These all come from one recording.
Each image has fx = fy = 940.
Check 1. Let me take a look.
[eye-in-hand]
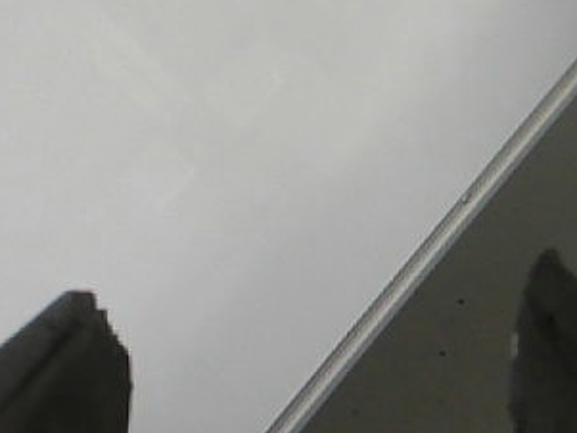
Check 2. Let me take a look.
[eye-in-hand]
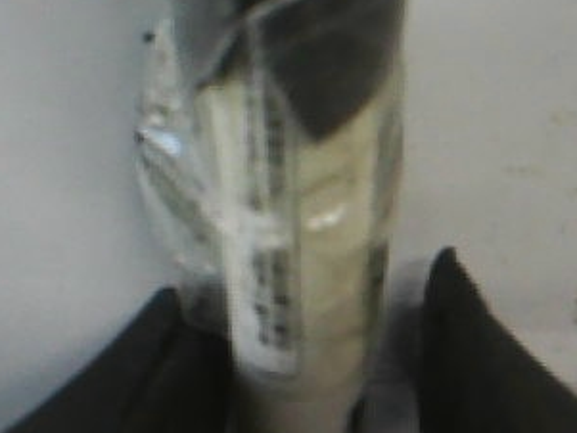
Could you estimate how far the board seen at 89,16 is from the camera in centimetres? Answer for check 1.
34.2 cm
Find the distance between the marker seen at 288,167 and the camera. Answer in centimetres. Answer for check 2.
9.2 cm
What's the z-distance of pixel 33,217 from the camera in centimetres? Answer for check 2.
11.1 cm
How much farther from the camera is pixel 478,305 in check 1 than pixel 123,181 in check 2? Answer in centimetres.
105.5 cm
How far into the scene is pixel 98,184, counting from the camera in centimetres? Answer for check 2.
11.0 cm
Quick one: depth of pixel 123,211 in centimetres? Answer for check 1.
38.0 cm
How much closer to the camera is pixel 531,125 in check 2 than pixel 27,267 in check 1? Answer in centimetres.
25.6 cm
